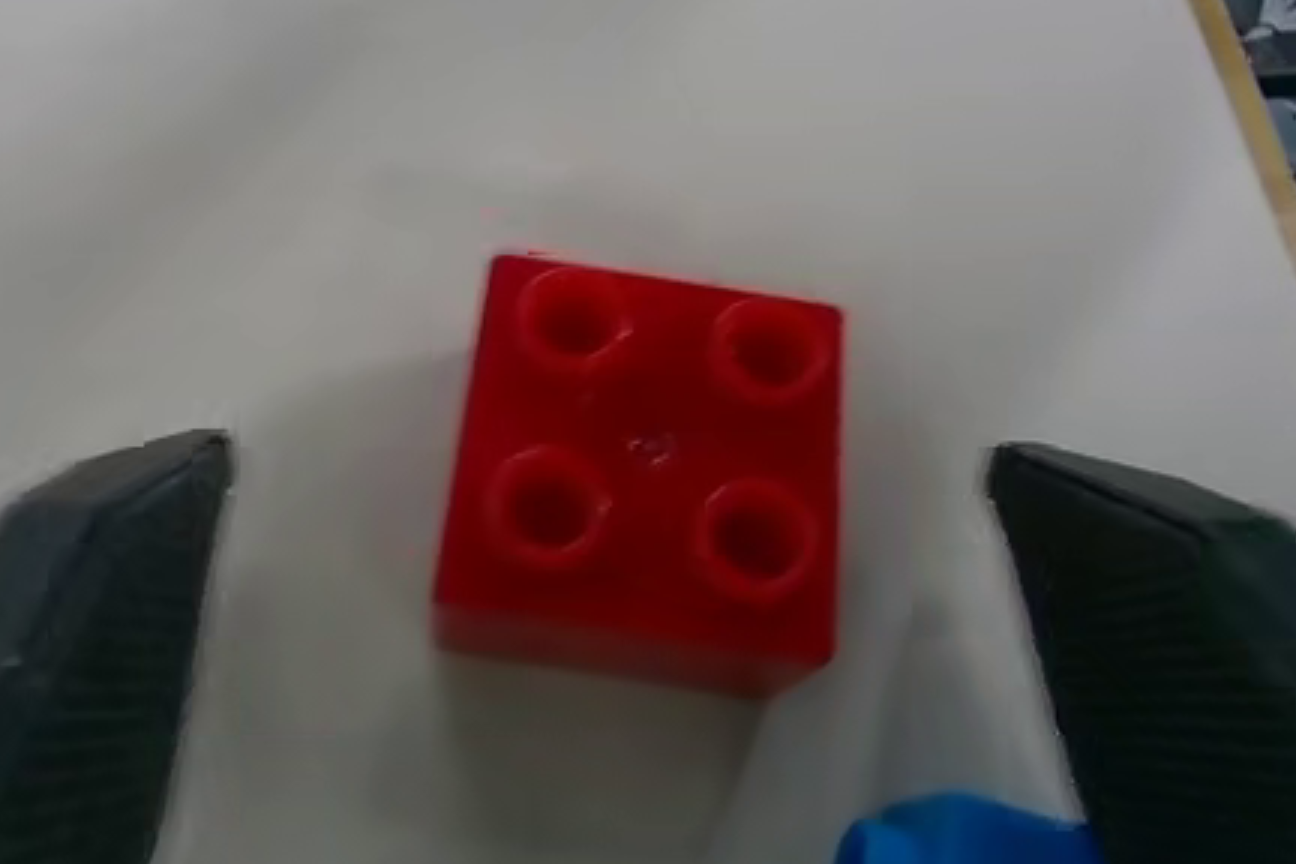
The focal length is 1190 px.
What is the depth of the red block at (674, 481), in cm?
9.3
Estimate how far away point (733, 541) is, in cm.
9.4
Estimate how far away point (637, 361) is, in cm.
9.8
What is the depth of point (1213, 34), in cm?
14.6
